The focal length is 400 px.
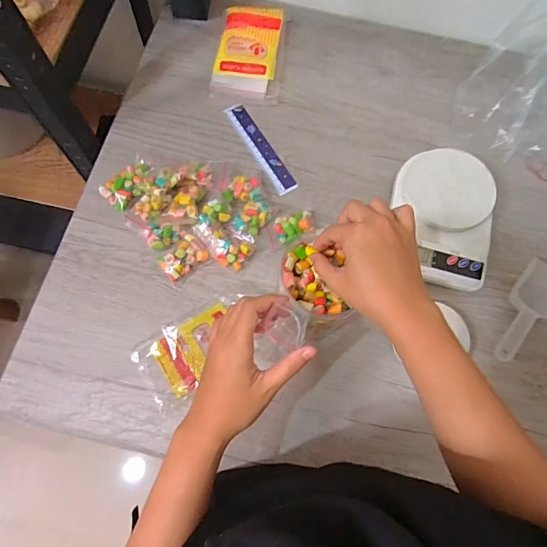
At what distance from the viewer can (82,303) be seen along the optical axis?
48.0cm

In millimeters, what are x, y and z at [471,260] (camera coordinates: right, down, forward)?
(248, -16, 499)

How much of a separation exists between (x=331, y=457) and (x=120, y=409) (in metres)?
0.24

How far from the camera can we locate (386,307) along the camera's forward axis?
12.04 inches

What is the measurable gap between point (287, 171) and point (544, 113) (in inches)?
14.52

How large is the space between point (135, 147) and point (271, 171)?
189 mm

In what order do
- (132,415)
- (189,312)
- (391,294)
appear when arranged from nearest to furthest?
(391,294) < (132,415) < (189,312)

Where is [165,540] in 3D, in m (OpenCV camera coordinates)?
(-0.079, 0.195, 0.285)

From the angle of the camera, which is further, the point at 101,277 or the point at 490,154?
the point at 490,154

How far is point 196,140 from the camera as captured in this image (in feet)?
1.83

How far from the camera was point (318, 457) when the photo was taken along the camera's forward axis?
1.425 feet

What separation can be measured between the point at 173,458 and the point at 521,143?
584mm

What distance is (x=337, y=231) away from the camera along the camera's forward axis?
34.4 cm

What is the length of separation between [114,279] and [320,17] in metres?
0.51

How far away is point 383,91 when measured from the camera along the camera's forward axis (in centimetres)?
61.1

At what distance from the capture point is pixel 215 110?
1.875 ft

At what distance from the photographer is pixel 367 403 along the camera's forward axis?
1.491 feet

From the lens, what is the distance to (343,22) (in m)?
0.64

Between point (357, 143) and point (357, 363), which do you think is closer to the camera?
point (357, 363)

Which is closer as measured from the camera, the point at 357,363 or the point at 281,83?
the point at 357,363

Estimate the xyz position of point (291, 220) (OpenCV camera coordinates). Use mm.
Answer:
(22, -67, 508)

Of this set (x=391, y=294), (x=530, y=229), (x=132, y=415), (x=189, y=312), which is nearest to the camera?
(x=391, y=294)

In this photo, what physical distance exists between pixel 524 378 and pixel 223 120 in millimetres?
511
